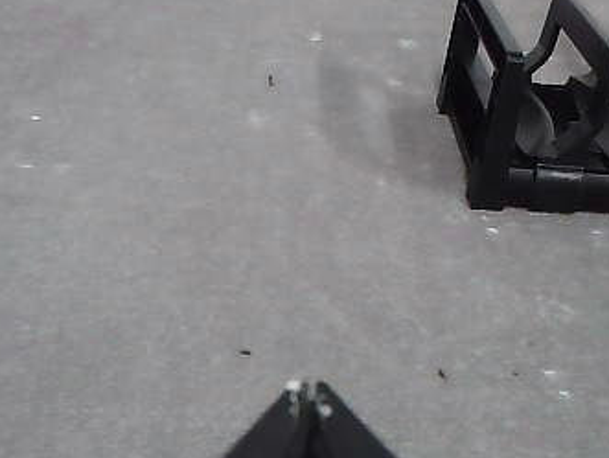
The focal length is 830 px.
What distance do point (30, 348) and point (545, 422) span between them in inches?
7.19

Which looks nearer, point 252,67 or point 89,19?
point 252,67

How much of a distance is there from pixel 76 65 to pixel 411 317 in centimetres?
27.8

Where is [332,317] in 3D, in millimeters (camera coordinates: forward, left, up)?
(326, -11, -35)

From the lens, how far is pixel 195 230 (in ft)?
1.202

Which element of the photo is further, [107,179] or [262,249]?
[107,179]

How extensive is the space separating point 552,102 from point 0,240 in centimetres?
30.4

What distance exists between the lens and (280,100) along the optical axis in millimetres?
487

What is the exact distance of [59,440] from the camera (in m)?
0.263

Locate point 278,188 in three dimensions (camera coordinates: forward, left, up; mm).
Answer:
(404, 12, 20)

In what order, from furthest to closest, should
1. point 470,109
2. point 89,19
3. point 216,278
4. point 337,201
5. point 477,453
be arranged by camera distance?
point 89,19 → point 470,109 → point 337,201 → point 216,278 → point 477,453

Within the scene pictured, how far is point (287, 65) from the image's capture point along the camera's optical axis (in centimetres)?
53.0

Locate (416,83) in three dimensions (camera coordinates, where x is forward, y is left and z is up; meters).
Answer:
(0.528, -0.071, 0.092)

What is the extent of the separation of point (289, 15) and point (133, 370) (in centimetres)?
38.1

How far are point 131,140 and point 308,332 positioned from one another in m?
0.165

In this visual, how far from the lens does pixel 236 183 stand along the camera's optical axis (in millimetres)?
403

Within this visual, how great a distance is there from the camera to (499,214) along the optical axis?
405 mm

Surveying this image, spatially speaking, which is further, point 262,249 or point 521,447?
point 262,249

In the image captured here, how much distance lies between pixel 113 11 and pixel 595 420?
42.7 cm

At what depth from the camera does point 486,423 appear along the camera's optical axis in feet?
0.942

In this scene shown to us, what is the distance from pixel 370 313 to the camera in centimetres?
33.0

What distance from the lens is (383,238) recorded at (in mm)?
377

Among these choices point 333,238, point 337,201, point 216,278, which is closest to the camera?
point 216,278
